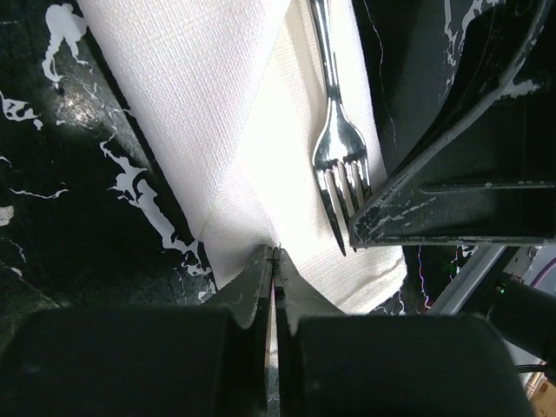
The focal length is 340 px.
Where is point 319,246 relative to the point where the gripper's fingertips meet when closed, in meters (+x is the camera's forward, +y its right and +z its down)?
(0.005, 0.020, -0.004)

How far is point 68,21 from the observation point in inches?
3.60

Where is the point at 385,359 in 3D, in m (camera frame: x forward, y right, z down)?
(0.032, 0.010, 0.014)

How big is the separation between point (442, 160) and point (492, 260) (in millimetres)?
276

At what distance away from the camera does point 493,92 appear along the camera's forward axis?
12.7cm

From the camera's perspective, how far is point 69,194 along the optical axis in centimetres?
10.4

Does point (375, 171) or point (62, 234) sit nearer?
point (62, 234)

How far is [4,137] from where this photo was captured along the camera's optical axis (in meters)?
0.09

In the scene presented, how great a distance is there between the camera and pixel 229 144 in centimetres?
11.0

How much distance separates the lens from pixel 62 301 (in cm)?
11.2

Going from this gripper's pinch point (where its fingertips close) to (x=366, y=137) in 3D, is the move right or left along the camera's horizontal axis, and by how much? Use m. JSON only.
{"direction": "right", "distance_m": 0.039}

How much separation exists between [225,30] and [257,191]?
5.6 centimetres

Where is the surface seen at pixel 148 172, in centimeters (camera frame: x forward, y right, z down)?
(11.7, -4.5, -1.4)

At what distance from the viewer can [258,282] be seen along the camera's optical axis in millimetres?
100

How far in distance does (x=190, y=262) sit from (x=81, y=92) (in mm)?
72

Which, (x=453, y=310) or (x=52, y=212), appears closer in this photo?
(x=52, y=212)

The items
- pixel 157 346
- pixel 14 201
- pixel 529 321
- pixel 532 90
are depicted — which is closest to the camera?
pixel 157 346

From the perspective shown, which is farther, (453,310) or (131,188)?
(453,310)

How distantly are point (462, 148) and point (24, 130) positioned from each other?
151 mm

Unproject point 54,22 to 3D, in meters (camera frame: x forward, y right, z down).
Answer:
(0.090, -0.060, -0.051)

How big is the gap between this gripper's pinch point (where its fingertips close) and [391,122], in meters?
0.10

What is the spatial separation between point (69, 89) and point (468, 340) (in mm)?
112

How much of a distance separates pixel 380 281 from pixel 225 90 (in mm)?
122

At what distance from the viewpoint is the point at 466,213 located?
14.3 centimetres

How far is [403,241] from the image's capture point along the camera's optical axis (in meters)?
0.14

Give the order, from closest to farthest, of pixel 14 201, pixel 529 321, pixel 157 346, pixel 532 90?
pixel 157 346 → pixel 14 201 → pixel 532 90 → pixel 529 321

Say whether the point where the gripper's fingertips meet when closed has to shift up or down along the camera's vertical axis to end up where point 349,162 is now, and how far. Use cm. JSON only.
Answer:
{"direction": "up", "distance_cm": 4.0}
